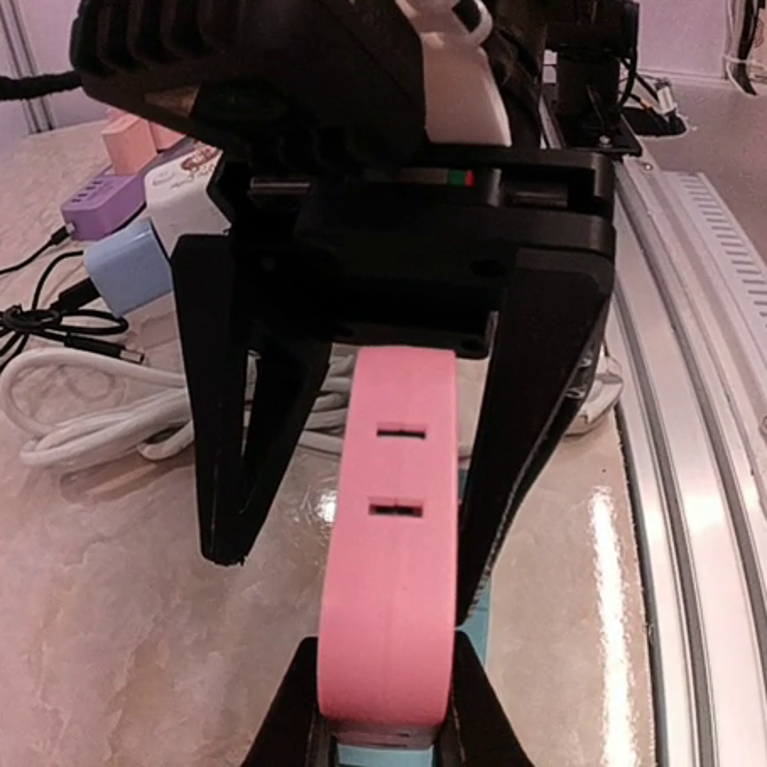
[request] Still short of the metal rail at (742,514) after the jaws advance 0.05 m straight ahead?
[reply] Yes
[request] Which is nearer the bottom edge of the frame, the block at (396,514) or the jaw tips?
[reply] The jaw tips are nearer the bottom of the frame than the block at (396,514).
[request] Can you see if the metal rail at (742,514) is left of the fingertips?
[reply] No
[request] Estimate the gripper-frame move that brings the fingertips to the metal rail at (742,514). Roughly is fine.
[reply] Go 0.15 m right, 0.06 m down and 0.10 m forward.
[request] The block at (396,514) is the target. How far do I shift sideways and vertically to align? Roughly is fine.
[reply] Move 0.00 m right and 0.03 m up.
